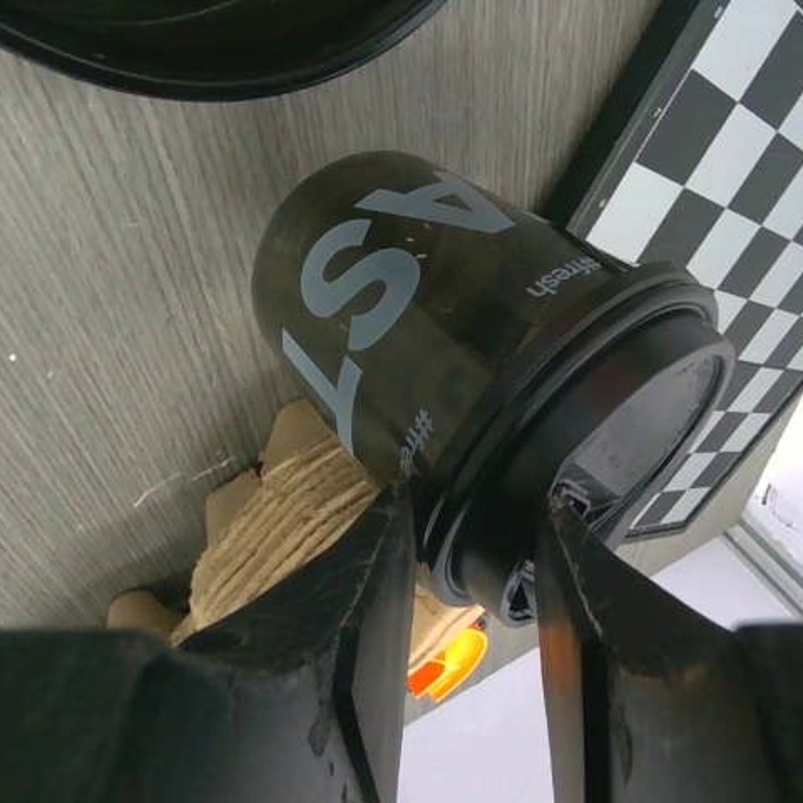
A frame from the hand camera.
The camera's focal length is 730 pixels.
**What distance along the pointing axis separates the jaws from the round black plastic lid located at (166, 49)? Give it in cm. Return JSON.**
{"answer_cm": 0.7}

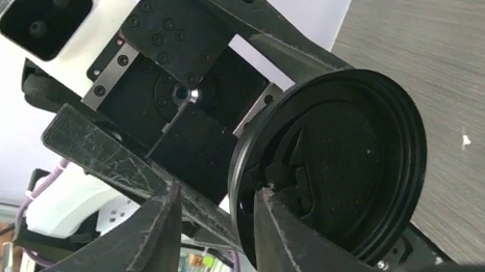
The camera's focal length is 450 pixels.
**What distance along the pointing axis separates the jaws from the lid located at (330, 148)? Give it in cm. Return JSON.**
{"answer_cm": 3.2}

